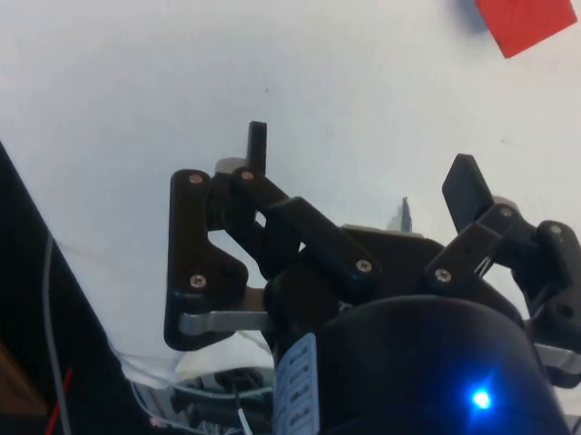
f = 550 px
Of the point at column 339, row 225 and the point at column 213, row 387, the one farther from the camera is the point at column 213, row 387.
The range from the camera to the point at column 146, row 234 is 59.4 centimetres.
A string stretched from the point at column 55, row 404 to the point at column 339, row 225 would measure 73.5 centimetres.
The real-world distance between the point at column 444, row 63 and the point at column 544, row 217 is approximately 20.1 centimetres.
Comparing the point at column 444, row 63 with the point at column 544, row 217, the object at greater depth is the point at column 544, row 217.
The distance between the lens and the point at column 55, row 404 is 101.3 centimetres.
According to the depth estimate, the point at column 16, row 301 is 113.9 centimetres from the camera.
